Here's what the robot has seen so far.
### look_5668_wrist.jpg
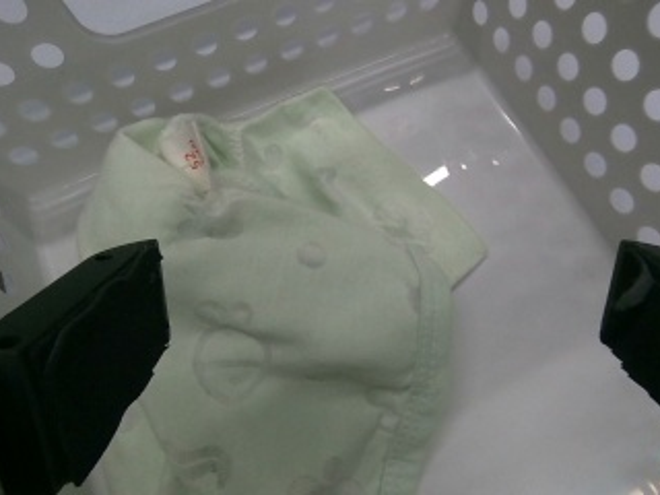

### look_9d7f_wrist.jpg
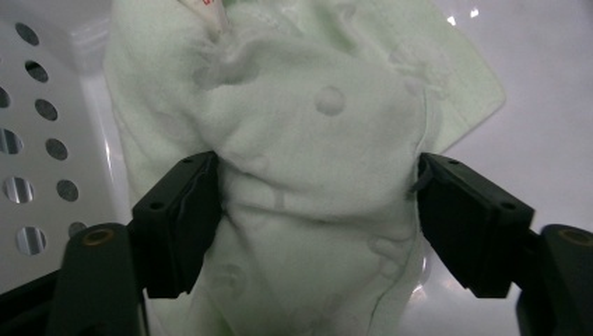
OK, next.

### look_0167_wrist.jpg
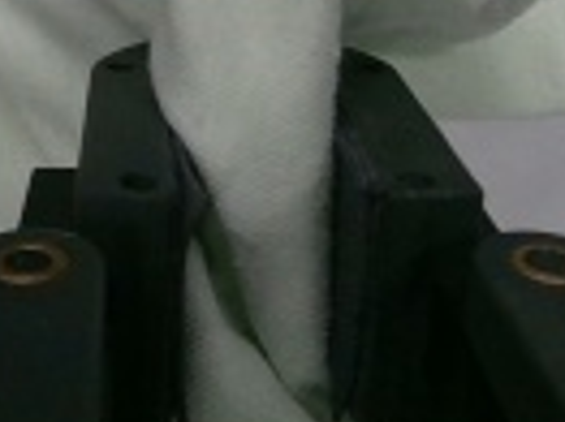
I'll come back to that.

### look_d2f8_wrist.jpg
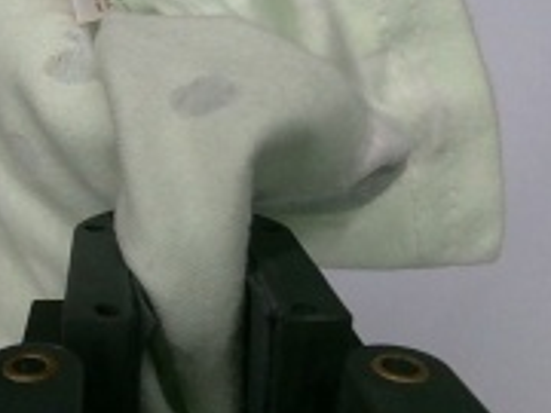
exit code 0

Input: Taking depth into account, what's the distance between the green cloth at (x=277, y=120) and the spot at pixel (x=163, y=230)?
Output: 2.3 centimeters.
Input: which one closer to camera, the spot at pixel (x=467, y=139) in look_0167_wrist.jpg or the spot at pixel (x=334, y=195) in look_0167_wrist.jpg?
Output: The spot at pixel (x=334, y=195) in look_0167_wrist.jpg.
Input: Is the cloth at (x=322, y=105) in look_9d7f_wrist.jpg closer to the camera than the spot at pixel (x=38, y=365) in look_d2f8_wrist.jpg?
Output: No.
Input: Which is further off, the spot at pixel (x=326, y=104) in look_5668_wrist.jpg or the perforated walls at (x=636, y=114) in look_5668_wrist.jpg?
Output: The spot at pixel (x=326, y=104) in look_5668_wrist.jpg.
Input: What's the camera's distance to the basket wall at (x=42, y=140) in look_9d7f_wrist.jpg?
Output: 9.9 centimeters.
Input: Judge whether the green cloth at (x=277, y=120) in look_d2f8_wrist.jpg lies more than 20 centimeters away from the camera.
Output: No.
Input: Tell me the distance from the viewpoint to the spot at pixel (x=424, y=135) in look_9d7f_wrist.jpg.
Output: 9.6 centimeters.
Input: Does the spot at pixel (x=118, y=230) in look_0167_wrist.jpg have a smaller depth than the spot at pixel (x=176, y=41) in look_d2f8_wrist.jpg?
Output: Yes.
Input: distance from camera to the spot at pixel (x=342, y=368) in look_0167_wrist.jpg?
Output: 9.0 centimeters.
